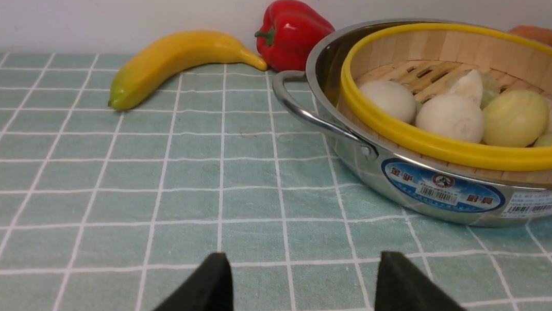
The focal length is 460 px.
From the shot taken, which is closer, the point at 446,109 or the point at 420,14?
the point at 446,109

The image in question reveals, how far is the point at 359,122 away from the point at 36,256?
226 mm

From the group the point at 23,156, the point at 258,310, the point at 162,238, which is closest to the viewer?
the point at 258,310

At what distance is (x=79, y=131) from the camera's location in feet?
1.314

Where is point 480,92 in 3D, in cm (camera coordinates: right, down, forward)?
(16.0, -4.9, 35.9)

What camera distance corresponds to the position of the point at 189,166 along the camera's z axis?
1.212 feet

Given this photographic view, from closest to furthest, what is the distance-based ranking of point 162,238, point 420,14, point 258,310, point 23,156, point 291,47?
point 258,310 → point 162,238 → point 23,156 → point 291,47 → point 420,14

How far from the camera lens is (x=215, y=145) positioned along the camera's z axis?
1.292ft

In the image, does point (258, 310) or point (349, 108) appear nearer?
point (258, 310)

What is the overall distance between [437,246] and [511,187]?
0.216 feet

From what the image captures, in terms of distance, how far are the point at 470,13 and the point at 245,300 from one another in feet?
1.480

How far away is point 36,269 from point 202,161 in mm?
139

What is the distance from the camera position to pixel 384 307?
0.352 feet

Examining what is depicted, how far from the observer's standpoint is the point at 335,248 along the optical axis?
305mm

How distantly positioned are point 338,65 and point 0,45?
14.21 inches

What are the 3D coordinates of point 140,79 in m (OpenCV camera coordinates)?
(-0.124, -0.069, 0.436)

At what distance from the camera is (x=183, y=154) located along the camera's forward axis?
0.382 meters

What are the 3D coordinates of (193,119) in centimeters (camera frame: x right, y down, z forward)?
(-7.4, -3.2, 42.3)

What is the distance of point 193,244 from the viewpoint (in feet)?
0.999

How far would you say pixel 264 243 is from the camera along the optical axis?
1.008 feet

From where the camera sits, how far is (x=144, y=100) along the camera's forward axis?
0.445 m

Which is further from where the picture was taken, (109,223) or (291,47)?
(291,47)

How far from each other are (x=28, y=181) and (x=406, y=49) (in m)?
0.347
